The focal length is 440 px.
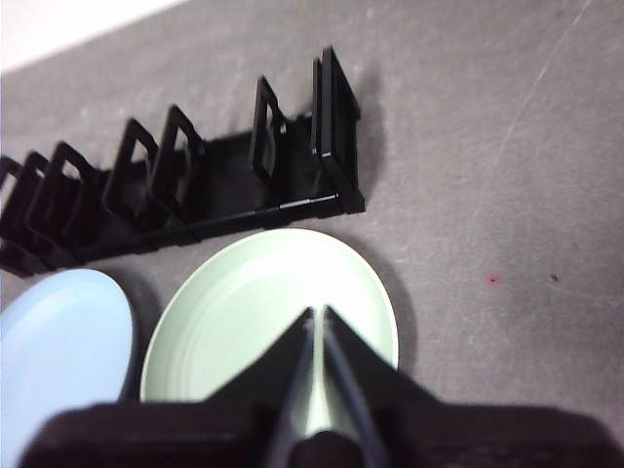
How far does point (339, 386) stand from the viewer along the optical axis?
0.310 feet

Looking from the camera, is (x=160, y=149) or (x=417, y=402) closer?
(x=417, y=402)

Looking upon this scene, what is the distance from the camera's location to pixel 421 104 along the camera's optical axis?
0.40m

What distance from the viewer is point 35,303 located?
1.466 feet

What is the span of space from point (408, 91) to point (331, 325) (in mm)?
350

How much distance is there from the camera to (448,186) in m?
0.35

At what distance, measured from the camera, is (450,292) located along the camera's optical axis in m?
0.31

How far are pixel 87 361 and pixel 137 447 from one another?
1.348ft

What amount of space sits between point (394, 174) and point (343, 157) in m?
0.05

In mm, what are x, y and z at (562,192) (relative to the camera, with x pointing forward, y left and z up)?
(314, -172, 28)

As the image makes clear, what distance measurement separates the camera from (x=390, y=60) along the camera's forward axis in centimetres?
44.7

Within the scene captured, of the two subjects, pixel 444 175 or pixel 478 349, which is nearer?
pixel 478 349

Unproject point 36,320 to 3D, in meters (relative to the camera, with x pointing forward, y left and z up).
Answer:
(0.448, 0.288, -0.089)

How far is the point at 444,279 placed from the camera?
316 mm

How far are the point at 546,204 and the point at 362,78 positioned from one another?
22.7 cm

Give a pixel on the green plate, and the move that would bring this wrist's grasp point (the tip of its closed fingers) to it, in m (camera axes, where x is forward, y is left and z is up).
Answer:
(270, 316), offset (0.225, 0.040, -0.043)

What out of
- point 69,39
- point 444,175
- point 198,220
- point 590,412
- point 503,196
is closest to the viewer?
point 590,412

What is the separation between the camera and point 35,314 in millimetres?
448
